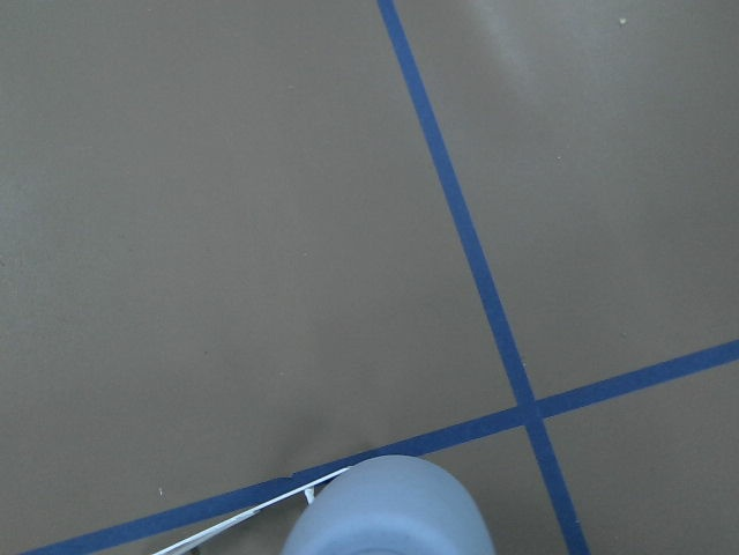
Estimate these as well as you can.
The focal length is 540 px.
**Report the depth value at the surface at [10, 353]. (in meters) Reply in plain English.**
Approximately 0.314 meters.

**How far off is the surface at [96, 193] from whoever took this picture? (in meters) Reply in plain English.**
Its depth is about 0.336 meters.

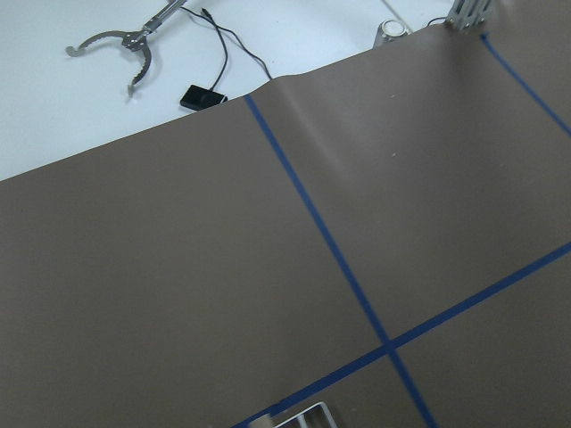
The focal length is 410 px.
**Report the depth value at the surface at [151, 159]. (in meters) Reply in plain English.**
Approximately 0.555 meters.

**How far off is the surface at [250, 278] from whoever took this picture? (in meters) Reply in plain English.**
Its depth is about 0.486 meters.

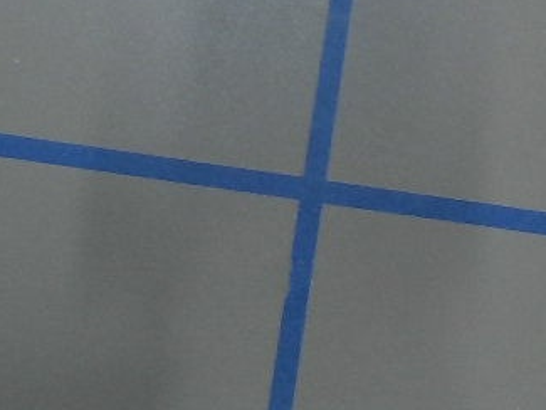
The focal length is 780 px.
**Report the depth value at the surface at [320, 10]. (in meters) Reply in plain English.**
Approximately 0.344 meters.

**How far off is the surface at [336, 187] from whoever took this picture? (in meters) Reply in plain English.**
Its depth is about 0.334 meters.

